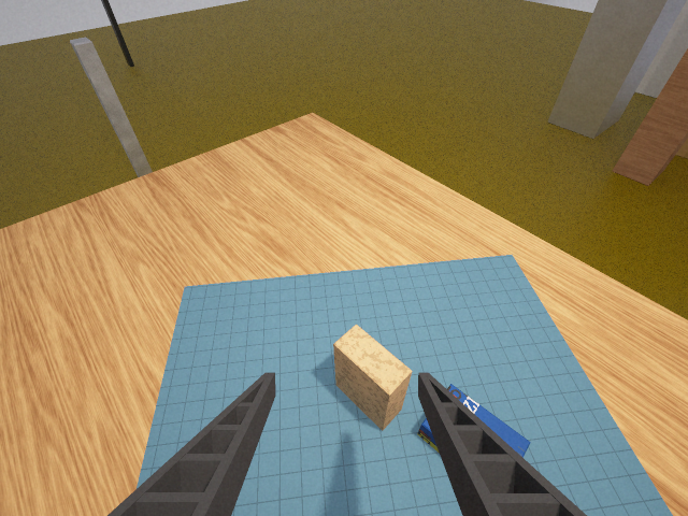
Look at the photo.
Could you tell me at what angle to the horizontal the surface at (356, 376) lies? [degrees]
90

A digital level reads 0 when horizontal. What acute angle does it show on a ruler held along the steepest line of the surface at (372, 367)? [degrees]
0

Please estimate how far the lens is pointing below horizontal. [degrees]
47

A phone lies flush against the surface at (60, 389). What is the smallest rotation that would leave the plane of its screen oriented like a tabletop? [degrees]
0

